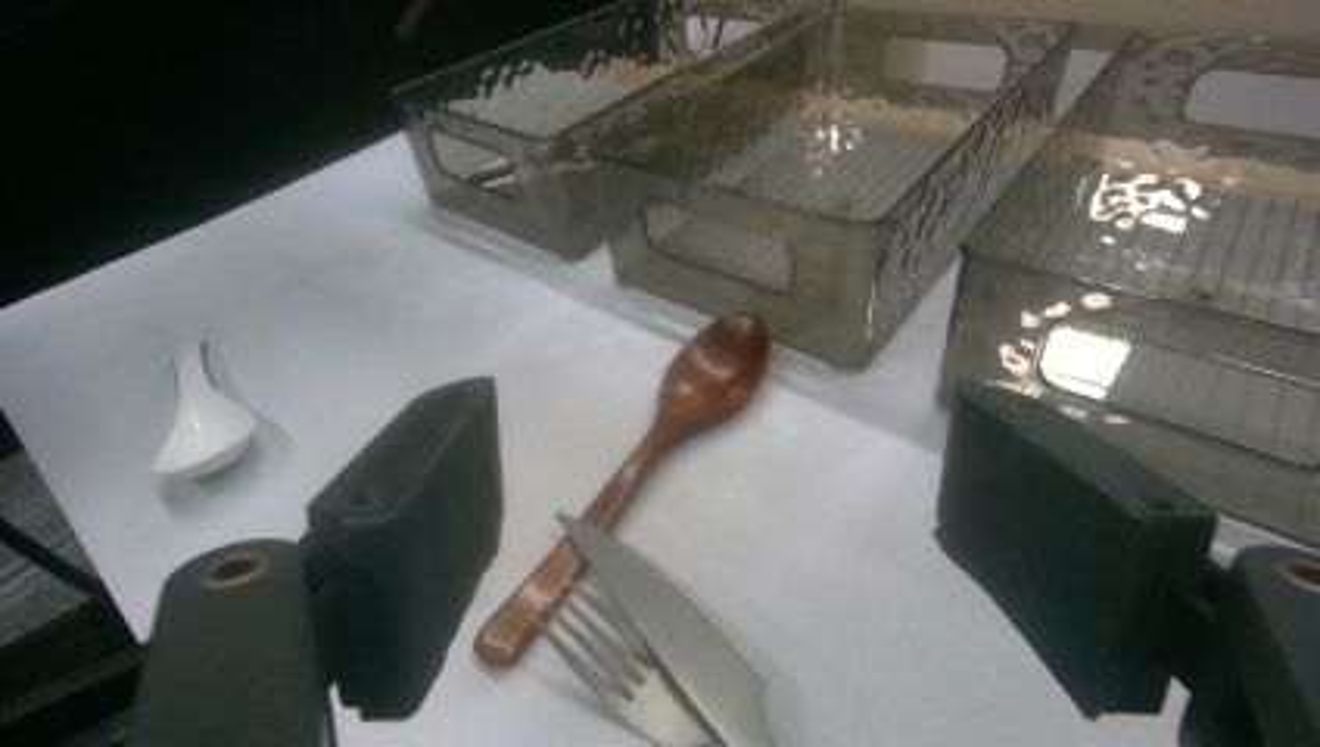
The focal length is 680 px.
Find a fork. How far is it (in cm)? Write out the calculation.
Pixel: (602, 645)
Opposite edges: (603, 699), (652, 657)
Span in pixels = √((652 - 603)² + (699 - 657)²) = 65 px
True span ≈ 2.0 cm
Depth = focal length × true span / span in pixels = 680 × 2.0 / 65 = 20.9 cm
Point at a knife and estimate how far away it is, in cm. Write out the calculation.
Pixel: (717, 676)
Opposite edges: (650, 643), (695, 609)
Span in pixels = √((695 - 650)² + (643 - 609)²) = 56 px
True span ≈ 1.8 cm
Depth = focal length × true span / span in pixels = 680 × 1.8 / 56 = 21.9 cm
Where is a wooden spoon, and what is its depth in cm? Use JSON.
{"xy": [717, 368], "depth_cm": 29.1}
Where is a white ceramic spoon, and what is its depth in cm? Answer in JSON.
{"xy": [213, 427], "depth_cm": 30.6}
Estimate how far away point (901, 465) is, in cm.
26.4
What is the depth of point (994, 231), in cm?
26.0
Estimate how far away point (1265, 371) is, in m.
0.195
